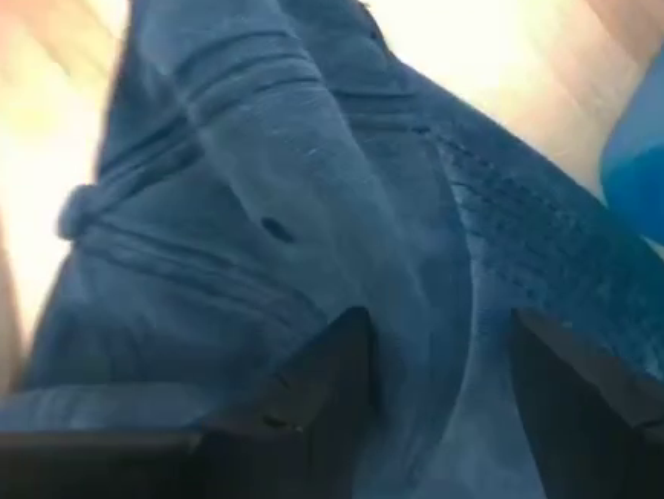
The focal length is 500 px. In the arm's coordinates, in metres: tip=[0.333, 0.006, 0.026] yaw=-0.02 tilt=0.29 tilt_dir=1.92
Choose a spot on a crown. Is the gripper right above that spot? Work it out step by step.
Crown: pixel (432, 340)
Spot straight below the gripper: (446, 311)
Error right in the picture: about -0.003 m
Error up in the picture: about -0.007 m
Picture right, in the arm's axes = (cos(yaw), sin(yaw)) = (cos(-0.02), sin(-0.02)) = (1.000, -0.020)
Picture up, in the arm's axes = (-sin(yaw), cos(yaw)) = (0.020, 1.000)
Move = error right * picture right + error up * picture up = -0.003 * (1.000, -0.020) + (-0.007) * (0.020, 1.000) = (-0.003, -0.007) m
Goal = tip + move = (0.333, 0.006) + (-0.003, -0.007) = (0.330, -0.001) m
Length of the move = sqrt((-0.003)^2 + (-0.007)^2) = 0.008 m
Lined up (within 0.02 m)? 0.008 < 0.02, so yes
